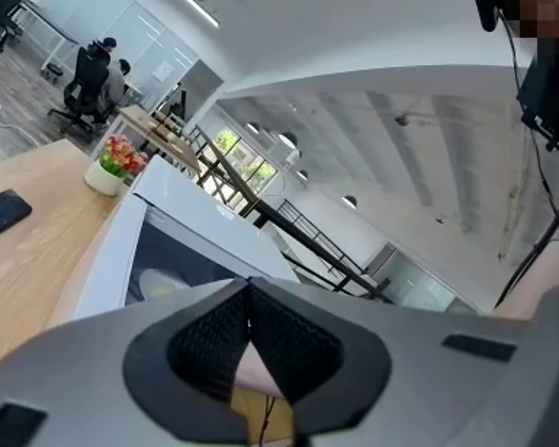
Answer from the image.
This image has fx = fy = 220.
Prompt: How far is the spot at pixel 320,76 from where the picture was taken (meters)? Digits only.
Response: 1.66

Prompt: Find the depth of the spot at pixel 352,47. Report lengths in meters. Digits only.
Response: 1.65

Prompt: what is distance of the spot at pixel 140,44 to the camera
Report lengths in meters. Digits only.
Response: 3.13

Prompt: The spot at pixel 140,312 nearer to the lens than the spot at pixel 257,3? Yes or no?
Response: yes

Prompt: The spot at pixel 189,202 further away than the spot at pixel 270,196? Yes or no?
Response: no

